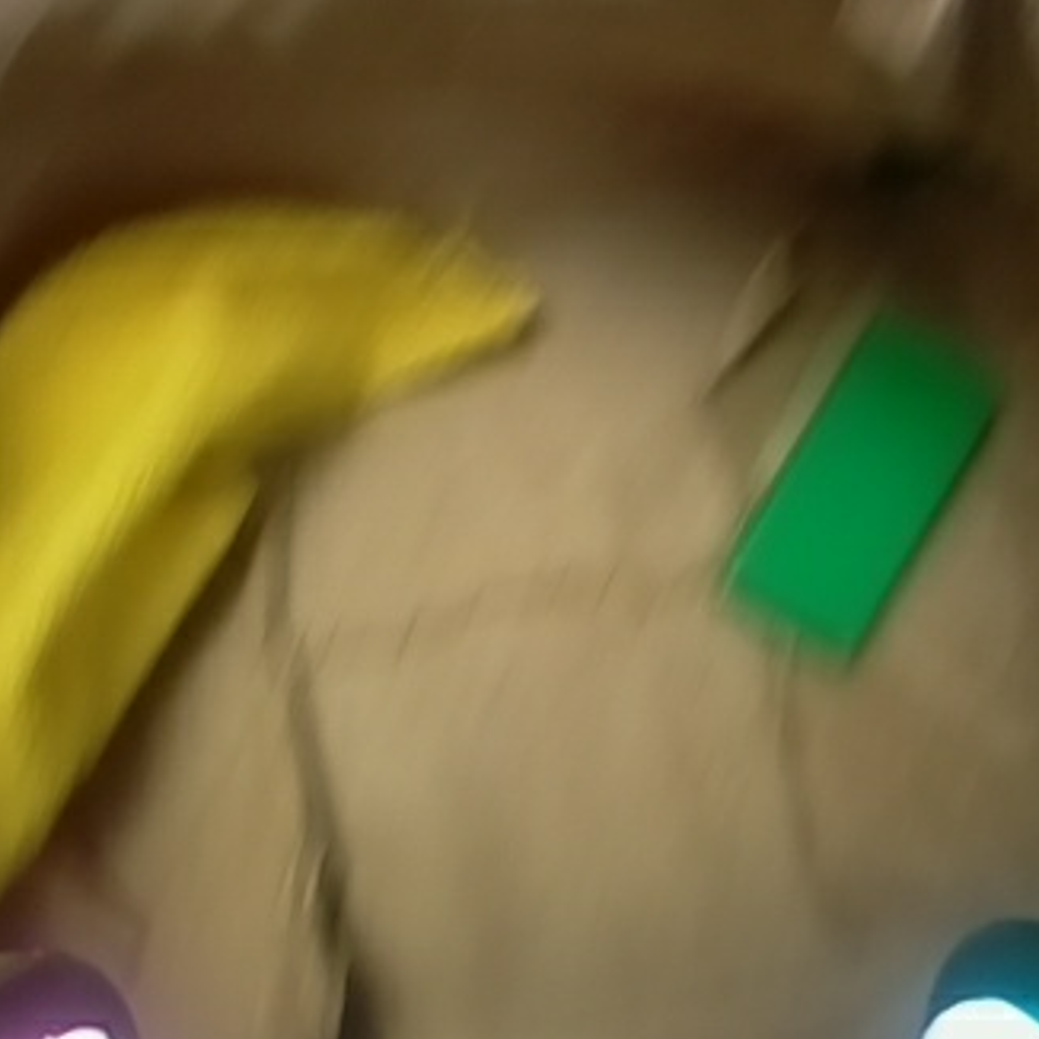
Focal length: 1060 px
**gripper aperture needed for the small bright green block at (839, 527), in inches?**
Maybe 1.2 inches.

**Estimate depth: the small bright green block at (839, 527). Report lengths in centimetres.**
Roughly 21.0 centimetres.

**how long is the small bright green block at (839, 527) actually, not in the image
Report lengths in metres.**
Around 0.068 metres, longest side.

